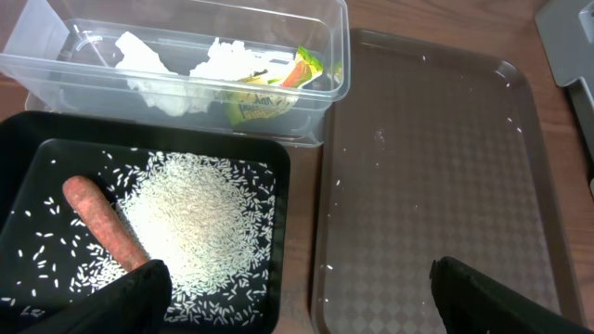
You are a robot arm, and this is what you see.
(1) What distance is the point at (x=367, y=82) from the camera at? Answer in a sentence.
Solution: The point at (x=367, y=82) is at a depth of 407 millimetres.
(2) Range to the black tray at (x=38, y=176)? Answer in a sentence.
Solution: The camera sees the black tray at (x=38, y=176) at a depth of 301 millimetres.
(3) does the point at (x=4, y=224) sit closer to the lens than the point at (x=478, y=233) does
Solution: yes
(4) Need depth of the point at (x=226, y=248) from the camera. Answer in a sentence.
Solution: From the look of it, the point at (x=226, y=248) is 302 millimetres from the camera.
